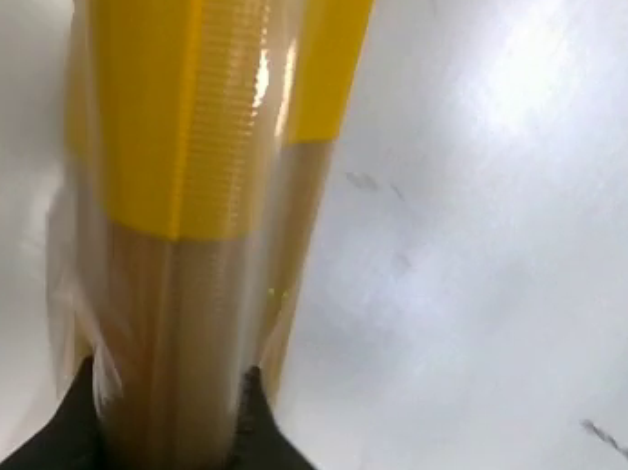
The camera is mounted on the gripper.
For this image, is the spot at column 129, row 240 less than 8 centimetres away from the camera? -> no
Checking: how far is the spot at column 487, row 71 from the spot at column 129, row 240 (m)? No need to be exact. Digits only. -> 0.07
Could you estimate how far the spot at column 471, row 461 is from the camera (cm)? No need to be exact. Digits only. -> 18
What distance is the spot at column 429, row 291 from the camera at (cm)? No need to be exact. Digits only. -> 15
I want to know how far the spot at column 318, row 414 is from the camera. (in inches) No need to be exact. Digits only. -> 6
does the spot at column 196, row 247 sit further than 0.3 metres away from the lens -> no
